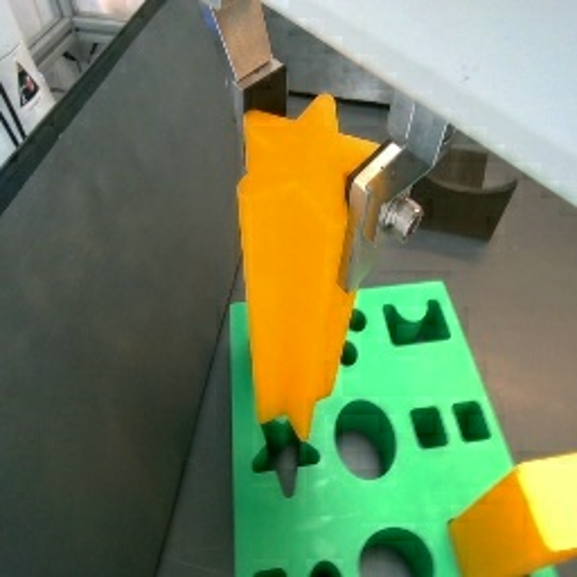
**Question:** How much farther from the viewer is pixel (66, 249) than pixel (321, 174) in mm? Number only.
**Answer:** 172

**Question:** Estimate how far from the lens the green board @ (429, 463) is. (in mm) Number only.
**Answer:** 289

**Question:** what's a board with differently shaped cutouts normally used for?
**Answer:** It's used for fitting matching shaped pieces into the holes, as in a shape-sorting puzzle or insertion test.

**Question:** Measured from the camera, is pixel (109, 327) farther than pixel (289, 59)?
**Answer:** no

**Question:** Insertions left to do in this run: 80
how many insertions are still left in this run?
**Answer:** There are 80 insertions left in this run.

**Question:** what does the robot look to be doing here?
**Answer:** It looks to be inserting a star-shaped peg into a matching hole in a board.

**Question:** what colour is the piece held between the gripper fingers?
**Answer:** Orange

